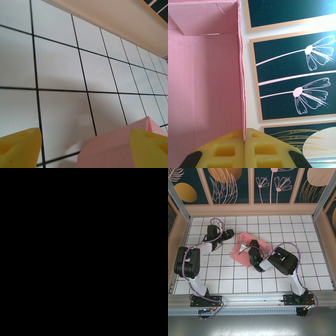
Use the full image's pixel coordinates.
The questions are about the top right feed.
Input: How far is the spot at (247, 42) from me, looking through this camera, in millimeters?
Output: 420 millimeters
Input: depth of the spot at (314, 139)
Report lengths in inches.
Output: 24.1 inches
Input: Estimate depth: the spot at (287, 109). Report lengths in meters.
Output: 0.538 meters
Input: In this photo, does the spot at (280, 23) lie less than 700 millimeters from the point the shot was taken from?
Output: yes
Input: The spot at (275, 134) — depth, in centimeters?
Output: 59.8 centimeters
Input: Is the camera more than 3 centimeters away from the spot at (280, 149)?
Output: yes
